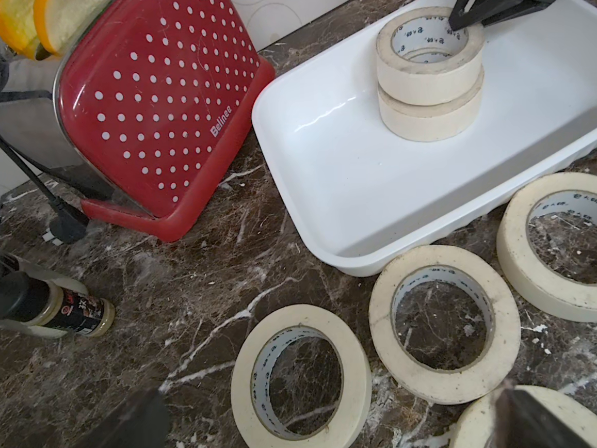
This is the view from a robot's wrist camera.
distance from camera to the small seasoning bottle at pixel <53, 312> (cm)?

It's about 36 cm away.

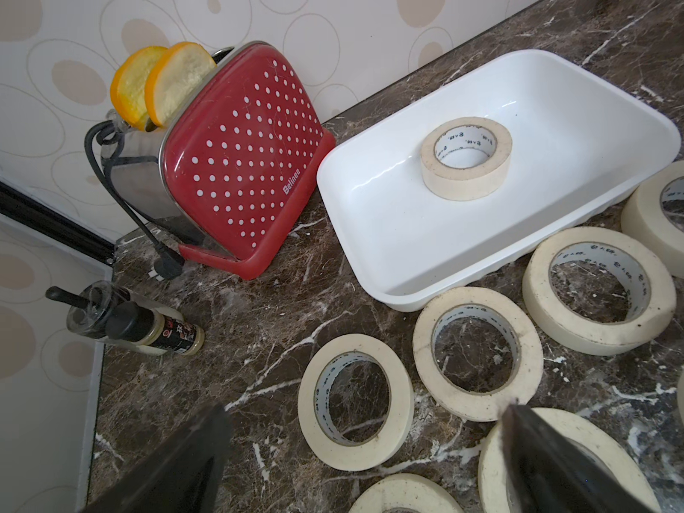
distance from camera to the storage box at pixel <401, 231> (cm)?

It's about 39 cm away.

